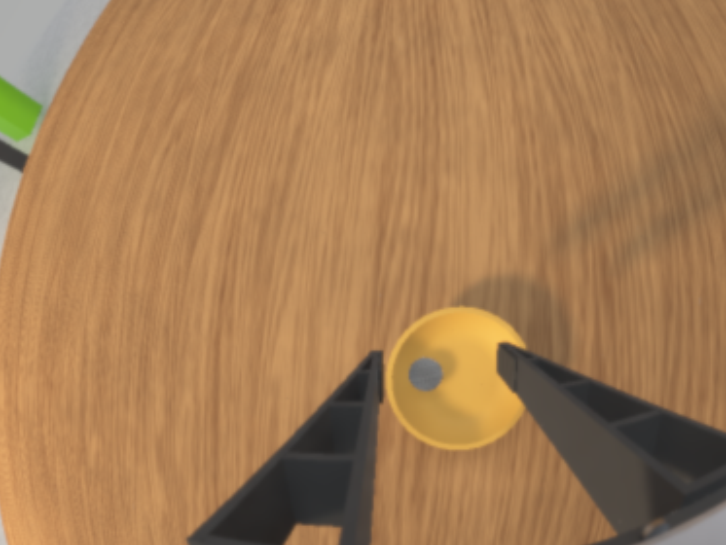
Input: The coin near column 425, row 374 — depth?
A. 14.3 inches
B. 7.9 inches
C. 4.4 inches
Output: B
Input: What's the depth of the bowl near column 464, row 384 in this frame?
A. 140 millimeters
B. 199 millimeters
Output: B
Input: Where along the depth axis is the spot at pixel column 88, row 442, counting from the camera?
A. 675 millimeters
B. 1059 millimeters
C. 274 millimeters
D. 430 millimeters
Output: C
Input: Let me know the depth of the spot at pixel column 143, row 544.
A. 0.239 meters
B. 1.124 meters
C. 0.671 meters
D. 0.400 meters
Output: A
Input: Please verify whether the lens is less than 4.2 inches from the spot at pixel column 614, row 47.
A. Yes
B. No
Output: B
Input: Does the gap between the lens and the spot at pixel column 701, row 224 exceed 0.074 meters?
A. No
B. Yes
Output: B
